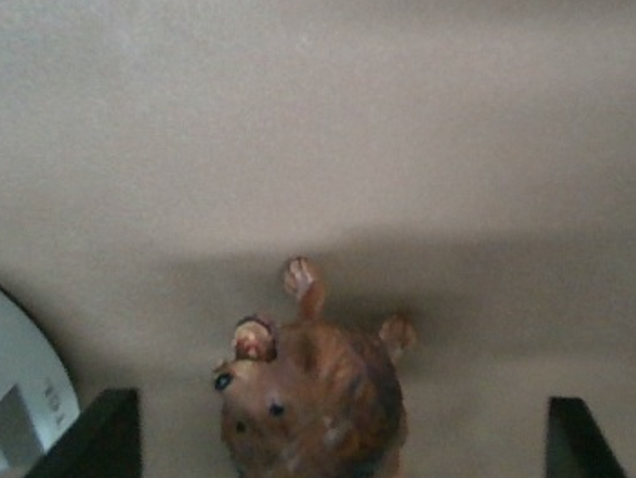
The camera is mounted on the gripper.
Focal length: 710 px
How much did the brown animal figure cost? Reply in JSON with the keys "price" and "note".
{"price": null, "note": "The photo doesn't show what the figure cost, so I can't tell."}
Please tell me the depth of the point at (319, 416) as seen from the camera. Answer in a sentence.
That's 5 inches.
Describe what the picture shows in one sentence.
A brown animal figurine with small dark eyes lies on a plain beige surface between two dark gripper fingertips, with part of a pale, round-edged object at the left.
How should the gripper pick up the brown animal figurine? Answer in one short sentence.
Grip it gently around its body, avoiding the thin limbs that stick out.
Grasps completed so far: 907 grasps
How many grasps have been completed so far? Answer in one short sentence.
So far, 907 grasps have been completed.
